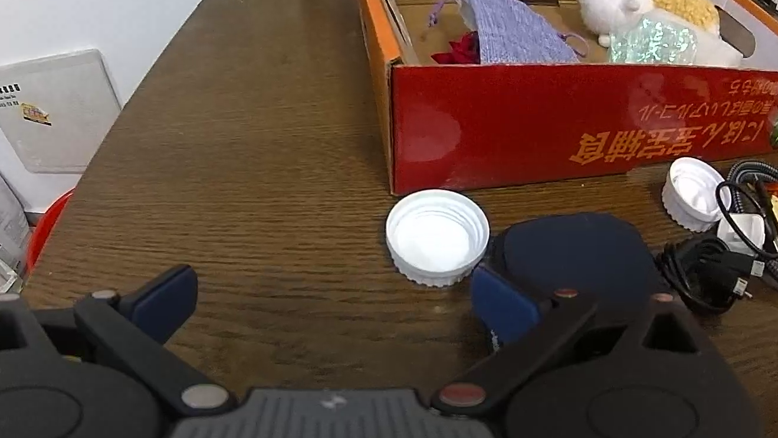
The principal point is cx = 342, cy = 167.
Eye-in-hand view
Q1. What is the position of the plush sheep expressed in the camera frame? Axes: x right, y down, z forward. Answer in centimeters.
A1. (22.4, -12.0, 26.7)

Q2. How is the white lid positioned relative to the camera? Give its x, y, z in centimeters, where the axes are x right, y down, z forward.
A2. (3.9, 3.0, 16.6)

